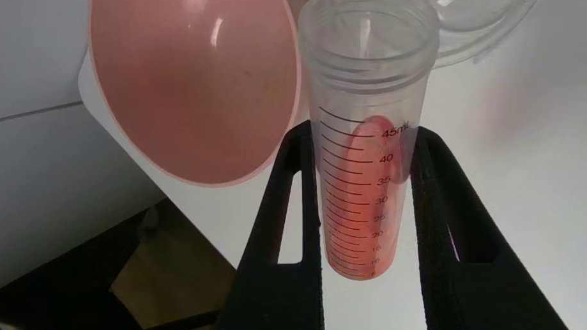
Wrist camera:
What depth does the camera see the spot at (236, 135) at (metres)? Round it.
0.29 m
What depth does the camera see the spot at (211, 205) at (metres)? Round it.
0.38 m
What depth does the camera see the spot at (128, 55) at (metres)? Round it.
0.28 m
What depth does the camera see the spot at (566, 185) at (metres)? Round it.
0.23 m
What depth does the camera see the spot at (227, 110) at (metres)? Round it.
0.30 m
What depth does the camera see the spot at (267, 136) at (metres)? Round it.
0.28 m
